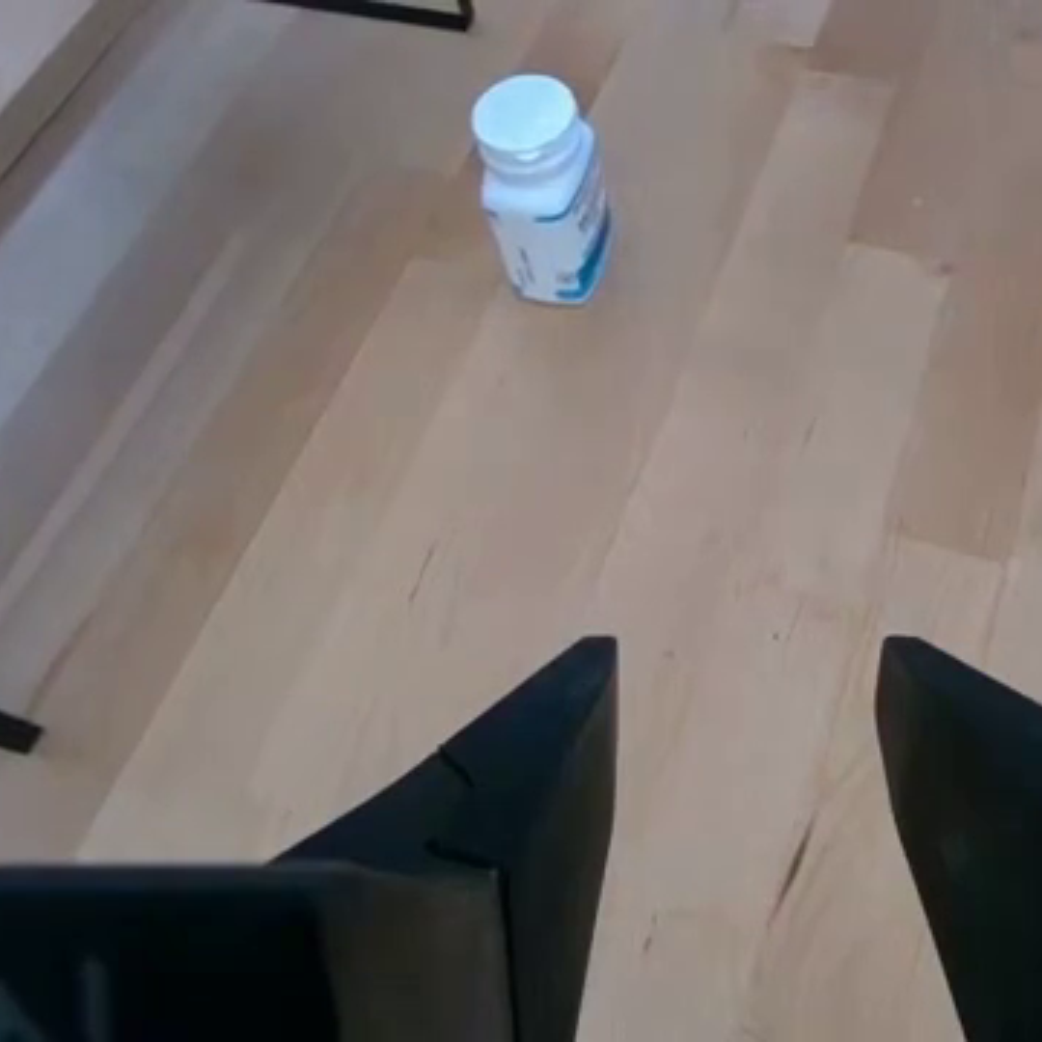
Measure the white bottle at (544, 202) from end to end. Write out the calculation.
True size ≈ 8.9 cm
Opposite edges: (522, 73), (562, 301)
Size in the image = sqrt((562 - 522)^2 + (301 - 73)^2) = 231 px
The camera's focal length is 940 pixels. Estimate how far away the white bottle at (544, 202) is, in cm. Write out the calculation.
Distance from the camera = focal length * true size / size in the image = 940 * 8.9 / 231 = 36.2 cm
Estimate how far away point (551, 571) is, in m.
0.358
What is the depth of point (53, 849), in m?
0.332
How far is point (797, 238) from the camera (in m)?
0.412
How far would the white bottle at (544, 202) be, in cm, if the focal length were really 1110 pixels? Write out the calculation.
Distance from the camera = focal length * true size / size in the image = 1110 * 8.9 / 231 = 42.8 cm
